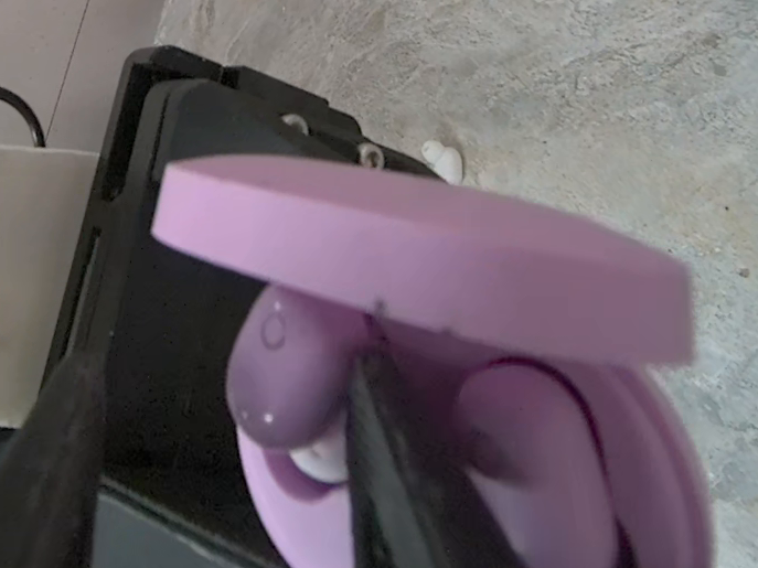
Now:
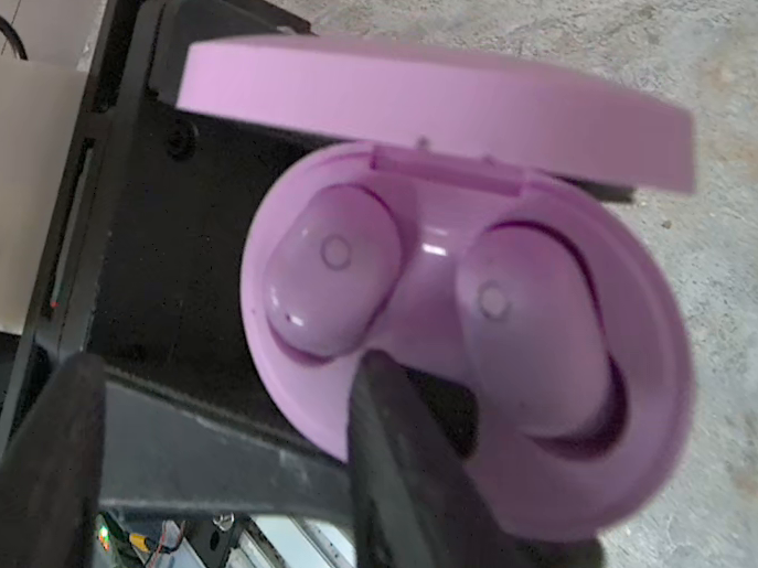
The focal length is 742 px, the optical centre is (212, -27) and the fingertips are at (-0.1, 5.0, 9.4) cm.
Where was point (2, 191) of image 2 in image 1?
[7, 285]
